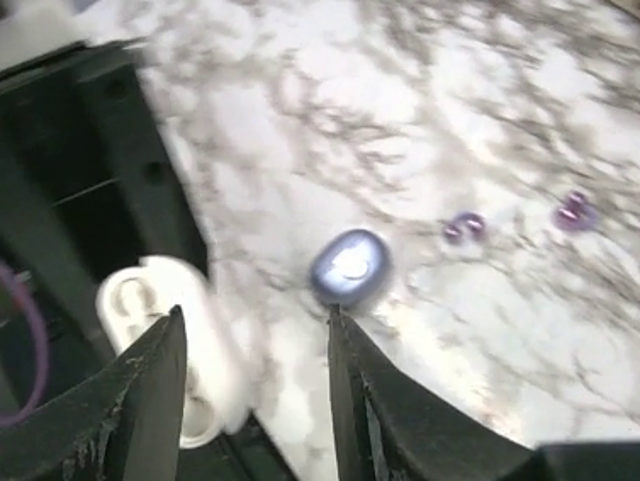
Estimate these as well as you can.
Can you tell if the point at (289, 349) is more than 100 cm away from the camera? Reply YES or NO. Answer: NO
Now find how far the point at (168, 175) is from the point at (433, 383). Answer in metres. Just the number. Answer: 0.288
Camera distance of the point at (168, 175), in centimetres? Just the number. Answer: 24.1
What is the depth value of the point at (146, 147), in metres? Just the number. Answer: 0.236
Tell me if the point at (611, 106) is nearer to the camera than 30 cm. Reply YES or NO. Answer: NO
